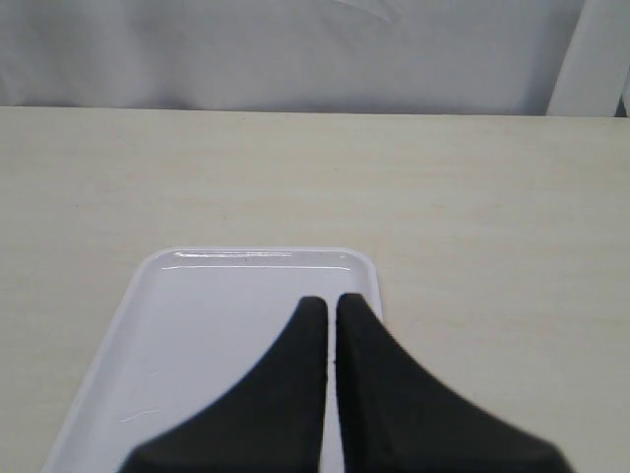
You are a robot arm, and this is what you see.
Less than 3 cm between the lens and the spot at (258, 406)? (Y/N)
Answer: N
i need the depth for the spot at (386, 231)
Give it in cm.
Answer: about 47.5 cm
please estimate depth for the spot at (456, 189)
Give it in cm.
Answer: about 53.8 cm
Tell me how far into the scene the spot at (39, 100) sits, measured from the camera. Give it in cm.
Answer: about 71.0 cm
